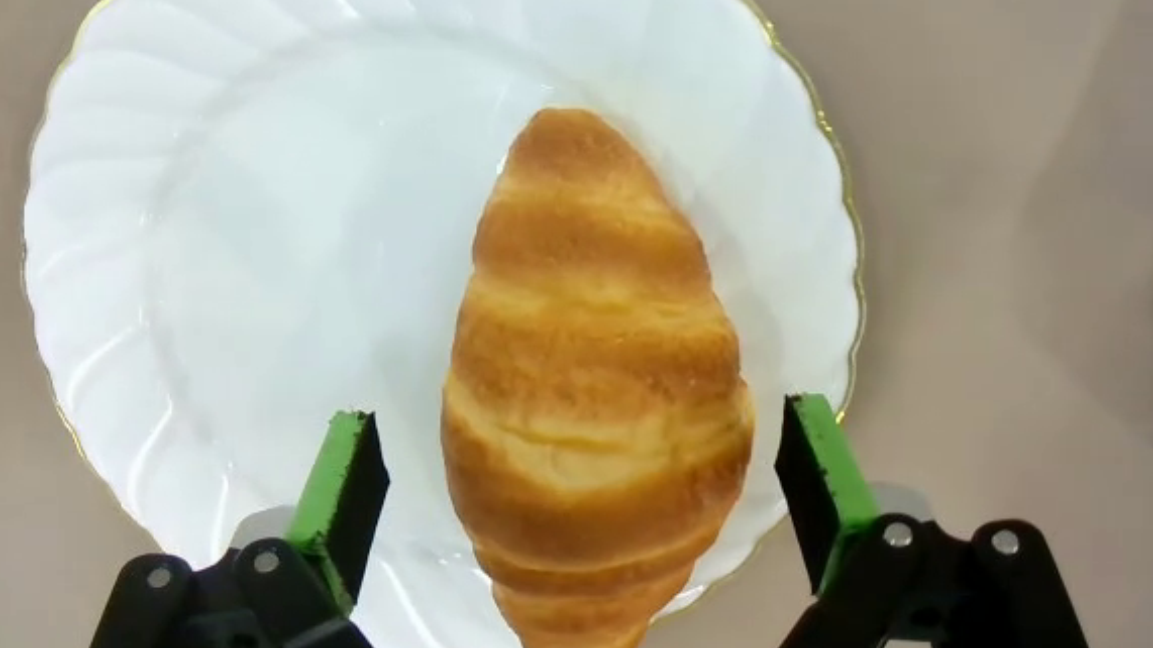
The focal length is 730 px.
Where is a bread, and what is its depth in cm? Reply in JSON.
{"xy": [596, 402], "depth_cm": 13.0}
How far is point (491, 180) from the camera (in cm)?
16.8
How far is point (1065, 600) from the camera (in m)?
0.067
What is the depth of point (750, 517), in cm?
17.4
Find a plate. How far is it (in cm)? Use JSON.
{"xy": [295, 93], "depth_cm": 16.6}
